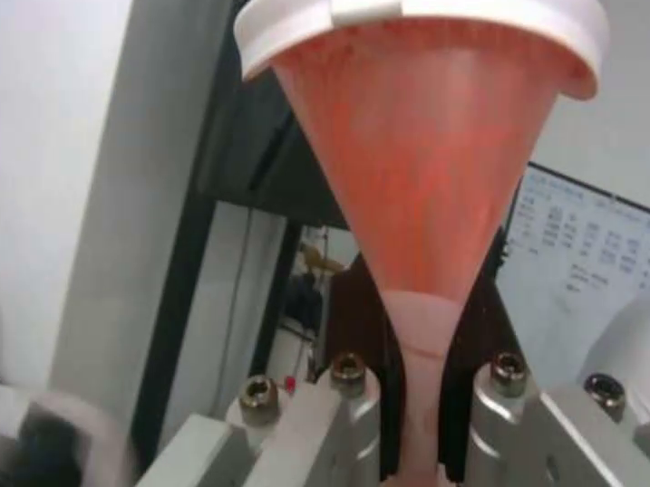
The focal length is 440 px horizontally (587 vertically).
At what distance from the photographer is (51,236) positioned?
68.9 cm

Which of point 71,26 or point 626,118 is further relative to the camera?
point 626,118

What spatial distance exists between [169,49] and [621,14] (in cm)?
231.4

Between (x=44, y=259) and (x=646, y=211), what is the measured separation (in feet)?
7.853

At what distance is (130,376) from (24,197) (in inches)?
11.80

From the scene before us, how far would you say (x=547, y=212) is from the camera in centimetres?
215.3

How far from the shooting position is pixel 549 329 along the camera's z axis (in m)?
2.147

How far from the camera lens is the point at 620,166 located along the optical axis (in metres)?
2.103

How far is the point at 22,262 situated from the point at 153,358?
8.79 inches

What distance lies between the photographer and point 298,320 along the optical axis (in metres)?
1.646

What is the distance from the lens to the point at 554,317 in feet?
7.014

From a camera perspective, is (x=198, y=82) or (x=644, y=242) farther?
(x=644, y=242)

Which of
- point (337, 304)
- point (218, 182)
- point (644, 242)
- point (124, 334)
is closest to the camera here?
point (337, 304)

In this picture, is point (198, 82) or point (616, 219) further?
point (616, 219)

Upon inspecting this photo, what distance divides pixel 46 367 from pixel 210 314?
334mm

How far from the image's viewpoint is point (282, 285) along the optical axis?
125.7cm

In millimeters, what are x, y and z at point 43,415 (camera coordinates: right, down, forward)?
(-386, 179, 628)

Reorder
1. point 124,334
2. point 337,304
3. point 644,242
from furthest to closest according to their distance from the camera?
point 644,242 → point 124,334 → point 337,304

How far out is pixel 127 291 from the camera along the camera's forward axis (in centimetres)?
79.5

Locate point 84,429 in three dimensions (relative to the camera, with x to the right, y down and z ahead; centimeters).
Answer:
(-34.6, 20.3, 65.3)

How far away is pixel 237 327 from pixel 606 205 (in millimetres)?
1893

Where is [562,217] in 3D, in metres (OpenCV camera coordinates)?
(1.195, -0.098, 2.127)

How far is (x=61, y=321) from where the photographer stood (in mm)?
692
